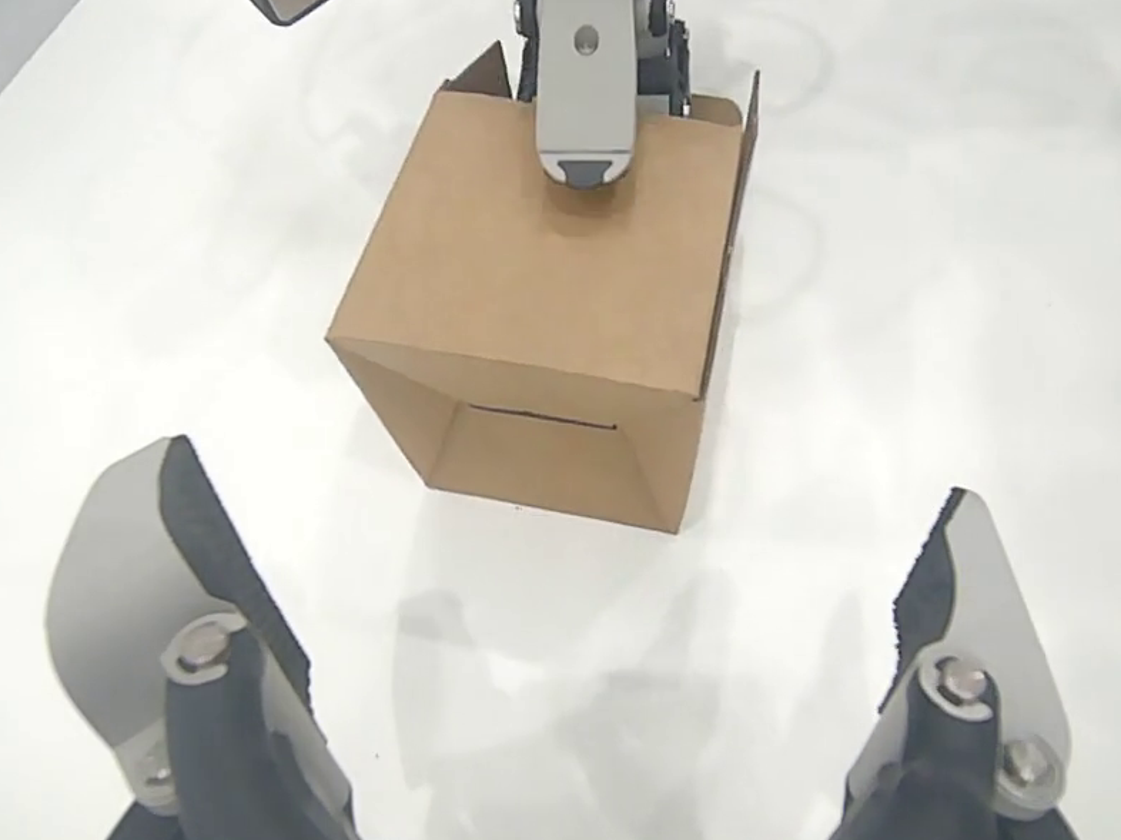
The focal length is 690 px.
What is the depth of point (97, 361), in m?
0.24
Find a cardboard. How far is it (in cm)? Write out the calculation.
Position in the image: (529, 331)
Edge pixels: (369, 243), (721, 306)
Size in pixels = √((721 - 369)² + (306 - 243)²) = 358 px
Actual size ≈ 8.2 cm
Depth = focal length × actual size / size in pixels = 690 × 8.2 / 358 = 15.8 cm
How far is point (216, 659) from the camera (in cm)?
7.5
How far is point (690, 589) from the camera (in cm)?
19.9
